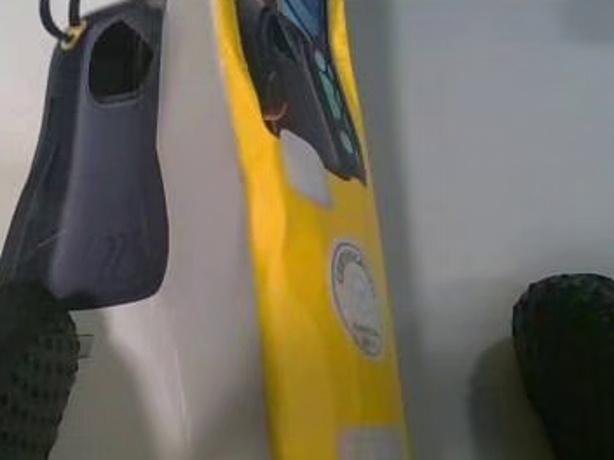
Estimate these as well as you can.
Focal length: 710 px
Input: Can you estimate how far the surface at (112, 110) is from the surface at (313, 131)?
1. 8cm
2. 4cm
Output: 2.
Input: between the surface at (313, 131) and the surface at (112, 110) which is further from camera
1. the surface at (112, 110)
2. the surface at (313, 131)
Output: 1.
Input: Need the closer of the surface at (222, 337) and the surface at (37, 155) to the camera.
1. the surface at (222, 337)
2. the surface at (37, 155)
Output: 1.
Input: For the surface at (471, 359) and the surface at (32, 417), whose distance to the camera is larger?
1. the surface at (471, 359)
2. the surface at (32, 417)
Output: 1.
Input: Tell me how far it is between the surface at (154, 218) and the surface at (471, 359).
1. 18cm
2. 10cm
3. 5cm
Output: 3.
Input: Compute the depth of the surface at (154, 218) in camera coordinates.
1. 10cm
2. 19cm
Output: 1.
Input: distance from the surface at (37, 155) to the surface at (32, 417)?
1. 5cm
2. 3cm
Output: 1.
